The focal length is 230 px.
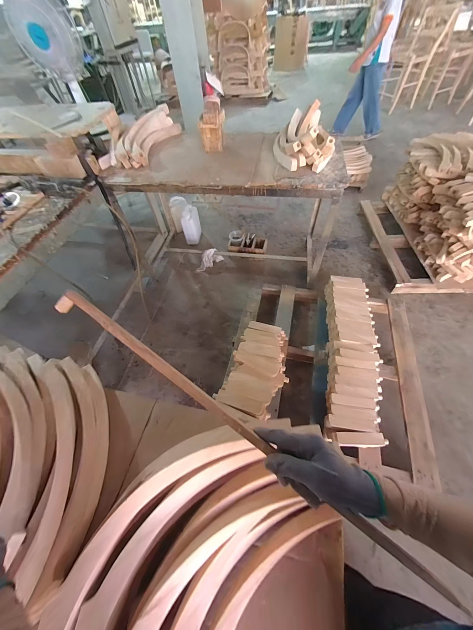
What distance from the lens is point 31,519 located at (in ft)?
1.648

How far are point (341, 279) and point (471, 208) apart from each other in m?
0.761

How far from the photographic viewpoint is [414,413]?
113.3cm

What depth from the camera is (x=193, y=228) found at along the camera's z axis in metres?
2.024

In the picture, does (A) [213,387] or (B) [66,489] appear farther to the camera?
(A) [213,387]

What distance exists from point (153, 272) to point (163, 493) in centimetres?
163.7

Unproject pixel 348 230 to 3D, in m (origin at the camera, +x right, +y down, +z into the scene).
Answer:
(0.994, -0.750, 2.081)

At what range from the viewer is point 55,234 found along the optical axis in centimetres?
109.9

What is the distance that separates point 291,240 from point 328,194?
99.7 cm

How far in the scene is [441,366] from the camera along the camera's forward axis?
1.373 metres

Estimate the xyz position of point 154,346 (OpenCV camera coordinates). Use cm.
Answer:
(-49.8, 19.1, 141.9)

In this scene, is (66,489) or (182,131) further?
(182,131)

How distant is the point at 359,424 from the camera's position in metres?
0.983

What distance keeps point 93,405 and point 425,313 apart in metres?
1.950

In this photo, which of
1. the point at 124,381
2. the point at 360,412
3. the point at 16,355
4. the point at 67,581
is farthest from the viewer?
the point at 124,381

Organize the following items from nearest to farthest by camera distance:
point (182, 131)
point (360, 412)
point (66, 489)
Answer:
point (66, 489) < point (360, 412) < point (182, 131)

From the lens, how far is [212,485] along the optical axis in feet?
1.505

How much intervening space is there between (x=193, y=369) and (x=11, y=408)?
89.0 cm

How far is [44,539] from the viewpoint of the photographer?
0.478m

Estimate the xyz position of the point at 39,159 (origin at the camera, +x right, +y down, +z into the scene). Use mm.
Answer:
(-1075, -852, 1277)

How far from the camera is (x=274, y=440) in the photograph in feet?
1.004

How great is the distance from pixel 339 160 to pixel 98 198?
130.2 centimetres

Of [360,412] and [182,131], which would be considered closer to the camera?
[360,412]
